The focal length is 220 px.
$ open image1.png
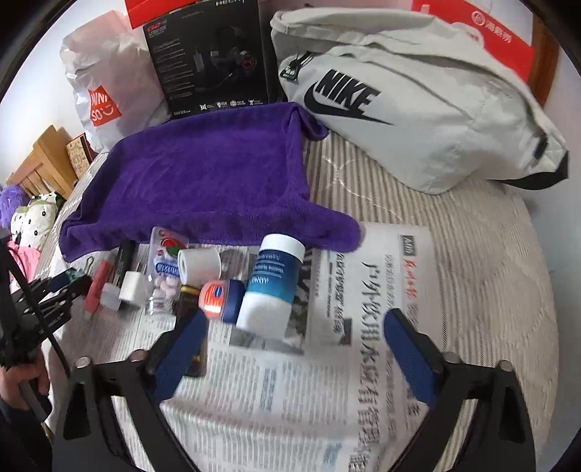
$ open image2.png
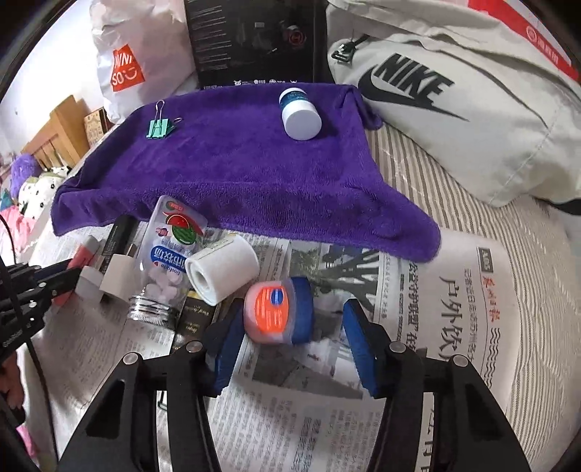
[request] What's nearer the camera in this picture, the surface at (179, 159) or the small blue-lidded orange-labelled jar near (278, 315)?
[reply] The small blue-lidded orange-labelled jar near (278, 315).
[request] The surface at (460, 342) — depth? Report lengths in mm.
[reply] 102 millimeters.
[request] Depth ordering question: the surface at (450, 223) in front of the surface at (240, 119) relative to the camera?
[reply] Yes.
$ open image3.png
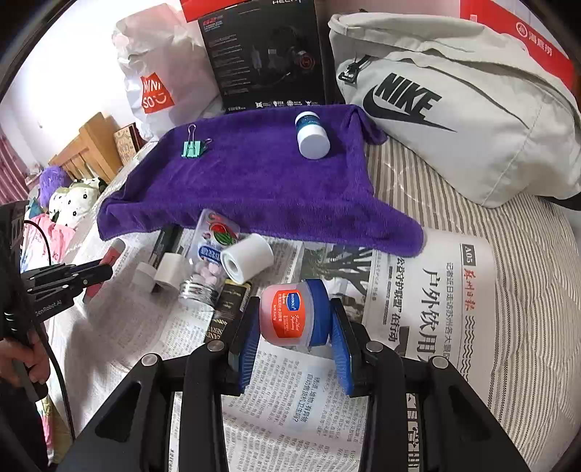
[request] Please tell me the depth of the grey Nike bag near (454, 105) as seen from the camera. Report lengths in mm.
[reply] 146 millimeters.
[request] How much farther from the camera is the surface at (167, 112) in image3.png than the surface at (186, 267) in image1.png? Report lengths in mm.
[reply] 168 millimeters.
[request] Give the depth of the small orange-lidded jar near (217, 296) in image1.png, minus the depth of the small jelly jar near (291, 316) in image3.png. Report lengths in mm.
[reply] 60 millimeters.
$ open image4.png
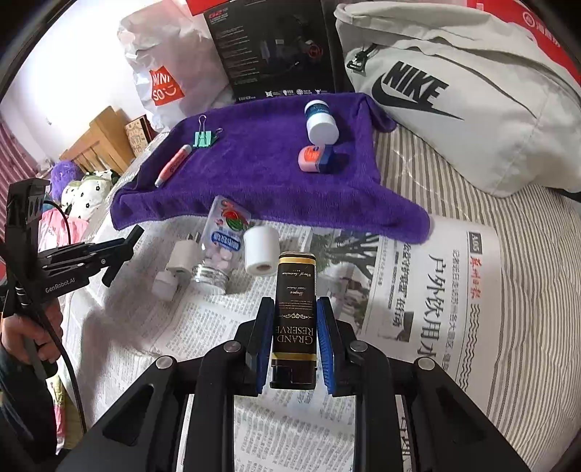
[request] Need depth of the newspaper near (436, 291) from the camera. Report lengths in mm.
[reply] 143 millimeters.
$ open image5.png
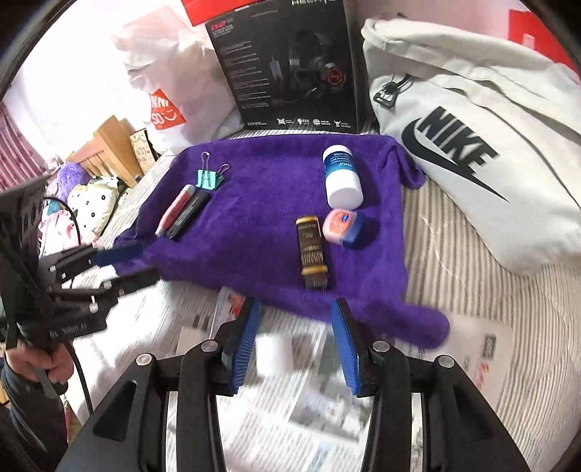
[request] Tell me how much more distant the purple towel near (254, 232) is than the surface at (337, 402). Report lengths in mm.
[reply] 97 millimeters.
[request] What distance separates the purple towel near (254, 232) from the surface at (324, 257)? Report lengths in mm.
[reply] 84 millimeters.
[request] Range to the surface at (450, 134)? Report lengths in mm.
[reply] 157 millimeters.
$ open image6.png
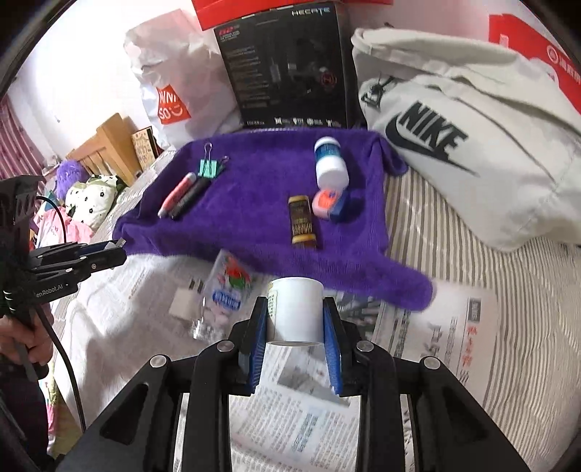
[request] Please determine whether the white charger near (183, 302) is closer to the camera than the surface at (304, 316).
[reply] No.
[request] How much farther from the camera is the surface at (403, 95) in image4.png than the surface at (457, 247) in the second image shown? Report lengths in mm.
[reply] 69 millimeters.
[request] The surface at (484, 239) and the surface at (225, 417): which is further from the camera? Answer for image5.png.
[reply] The surface at (484, 239).
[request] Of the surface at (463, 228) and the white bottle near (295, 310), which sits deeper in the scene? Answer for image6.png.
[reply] The surface at (463, 228).
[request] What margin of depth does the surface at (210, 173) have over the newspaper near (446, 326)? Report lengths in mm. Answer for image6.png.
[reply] 168 millimeters.
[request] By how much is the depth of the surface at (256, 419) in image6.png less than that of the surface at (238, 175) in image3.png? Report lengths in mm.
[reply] 121 millimeters.
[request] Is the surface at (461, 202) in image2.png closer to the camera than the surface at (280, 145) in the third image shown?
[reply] Yes.
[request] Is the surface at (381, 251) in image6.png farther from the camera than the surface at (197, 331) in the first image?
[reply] Yes.
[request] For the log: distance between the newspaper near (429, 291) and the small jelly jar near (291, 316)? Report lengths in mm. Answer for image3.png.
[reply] 116 millimeters.
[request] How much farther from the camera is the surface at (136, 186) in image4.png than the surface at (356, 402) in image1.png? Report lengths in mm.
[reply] 132 millimeters.
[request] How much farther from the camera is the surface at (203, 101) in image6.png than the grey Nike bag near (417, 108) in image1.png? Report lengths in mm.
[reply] 161 millimeters.
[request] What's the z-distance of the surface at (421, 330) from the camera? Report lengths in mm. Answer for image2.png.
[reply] 111 millimeters.
